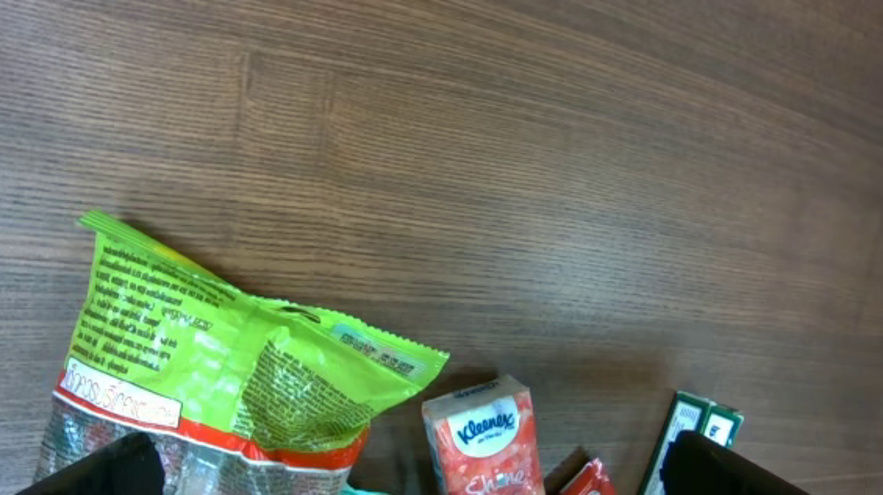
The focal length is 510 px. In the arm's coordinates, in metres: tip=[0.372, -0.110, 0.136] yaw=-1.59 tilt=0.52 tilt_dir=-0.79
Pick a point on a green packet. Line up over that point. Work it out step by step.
Green packet: pixel (260, 375)
Spot straight below the gripper: (309, 343)
Gap right in the picture ≈ -0.019 m
Gap up in the picture ≈ -0.009 m
Picture right, in the arm's axes = (cos(yaw), sin(yaw)) = (cos(-1.59), sin(-1.59)) = (-0.019, -1.000)
Picture up, in the arm's axes = (-sin(yaw), cos(yaw)) = (1.000, -0.019)
Move = gap right × picture right + gap up × picture up = -0.019 × (-0.019, -1.000) + (-0.009) × (1.000, -0.019) = (-0.009, 0.019) m
Goal = tip + move = (0.372, -0.110) + (-0.009, 0.019) = (0.363, -0.091) m
Distance to move = √((-0.009)² + 0.019²) = 0.021 m
Lined up before the move (within 0.02 m)? 0.021 ≥ 0.02, so no
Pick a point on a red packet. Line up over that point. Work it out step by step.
Red packet: pixel (479, 419)
Spot straight below the gripper: (309, 343)
Gap right in the picture ≈ 0.083 m
Gap up in the picture ≈ -0.045 m
Picture right, in the arm's axes = (cos(yaw), sin(yaw)) = (cos(-1.59), sin(-1.59)) = (-0.019, -1.000)
Picture up, in the arm's axes = (-sin(yaw), cos(yaw)) = (1.000, -0.019)
Move = gap right × picture right + gap up × picture up = 0.083 × (-0.019, -1.000) + (-0.045) × (1.000, -0.019) = (-0.047, -0.082) m
Goal = tip + move = (0.372, -0.110) + (-0.047, -0.082) = (0.325, -0.192) m
Distance to move = √((-0.047)² + (-0.082)²) = 0.095 m
Lined up before the move (within 0.02 m)? 0.095 ≥ 0.02, so no
